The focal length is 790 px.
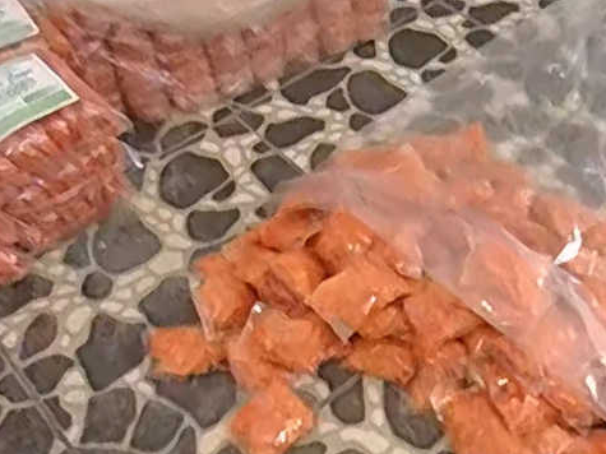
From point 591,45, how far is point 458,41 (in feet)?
0.61

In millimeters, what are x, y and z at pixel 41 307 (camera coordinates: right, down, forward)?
(-287, 88, 866)

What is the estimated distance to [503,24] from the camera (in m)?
1.16

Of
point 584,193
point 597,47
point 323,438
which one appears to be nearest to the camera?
point 323,438

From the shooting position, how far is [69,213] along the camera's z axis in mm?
870

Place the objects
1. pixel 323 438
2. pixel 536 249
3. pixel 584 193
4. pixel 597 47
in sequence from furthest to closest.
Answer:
pixel 597 47, pixel 584 193, pixel 536 249, pixel 323 438

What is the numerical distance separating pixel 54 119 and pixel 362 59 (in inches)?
19.71

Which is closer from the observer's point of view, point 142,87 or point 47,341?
point 47,341

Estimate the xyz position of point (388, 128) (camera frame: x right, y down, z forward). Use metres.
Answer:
(0.111, -0.129, 1.020)

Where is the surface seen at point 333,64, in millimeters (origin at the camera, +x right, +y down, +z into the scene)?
(44, -237, 1133)

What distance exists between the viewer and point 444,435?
0.75 metres

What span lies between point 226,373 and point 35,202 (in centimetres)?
26.9

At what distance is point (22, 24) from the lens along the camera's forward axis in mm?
901

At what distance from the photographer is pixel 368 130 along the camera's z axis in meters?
1.02

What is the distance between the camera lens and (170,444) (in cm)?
75.1

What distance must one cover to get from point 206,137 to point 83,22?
219 mm

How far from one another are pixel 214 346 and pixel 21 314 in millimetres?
230

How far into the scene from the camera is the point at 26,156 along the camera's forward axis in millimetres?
778

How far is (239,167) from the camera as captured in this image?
3.284 ft

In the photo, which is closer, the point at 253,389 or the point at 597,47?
the point at 253,389

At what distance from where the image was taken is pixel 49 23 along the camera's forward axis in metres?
0.91

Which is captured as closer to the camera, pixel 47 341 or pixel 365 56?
pixel 47 341

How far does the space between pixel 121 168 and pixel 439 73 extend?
47.2cm
